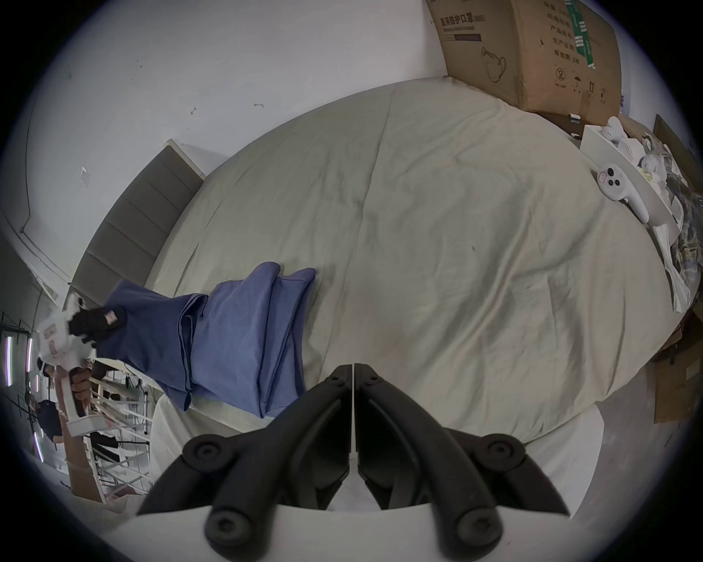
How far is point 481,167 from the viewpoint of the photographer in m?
0.239

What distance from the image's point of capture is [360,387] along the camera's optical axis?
7.9 centimetres

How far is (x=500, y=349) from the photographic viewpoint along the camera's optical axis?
0.467 feet

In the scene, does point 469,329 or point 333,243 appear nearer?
point 469,329

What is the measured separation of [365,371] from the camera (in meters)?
0.093

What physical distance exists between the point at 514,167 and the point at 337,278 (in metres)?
0.314

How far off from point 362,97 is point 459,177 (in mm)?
700

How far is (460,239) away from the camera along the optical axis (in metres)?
0.203

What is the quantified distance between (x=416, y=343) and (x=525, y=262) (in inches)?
5.54

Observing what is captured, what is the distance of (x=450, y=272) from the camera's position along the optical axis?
192 millimetres

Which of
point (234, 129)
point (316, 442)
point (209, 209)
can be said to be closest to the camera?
point (316, 442)

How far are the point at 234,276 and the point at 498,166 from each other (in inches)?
18.02

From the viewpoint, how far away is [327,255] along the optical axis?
25.8 centimetres

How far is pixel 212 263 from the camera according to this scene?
0.372 m

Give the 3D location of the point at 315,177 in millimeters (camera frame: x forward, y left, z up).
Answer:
(369, 70, 203)

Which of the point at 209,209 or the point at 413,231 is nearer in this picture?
the point at 413,231

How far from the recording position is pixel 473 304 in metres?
0.169

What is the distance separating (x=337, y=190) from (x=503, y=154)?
0.290 metres

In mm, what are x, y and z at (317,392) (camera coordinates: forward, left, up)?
(74, 13, -44)

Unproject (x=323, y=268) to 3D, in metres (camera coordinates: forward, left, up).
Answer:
(0.251, 0.034, 0.016)

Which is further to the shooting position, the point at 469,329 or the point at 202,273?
the point at 202,273

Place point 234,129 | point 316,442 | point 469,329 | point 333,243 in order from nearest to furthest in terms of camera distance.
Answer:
1. point 316,442
2. point 469,329
3. point 333,243
4. point 234,129

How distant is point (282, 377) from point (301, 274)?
0.114 m
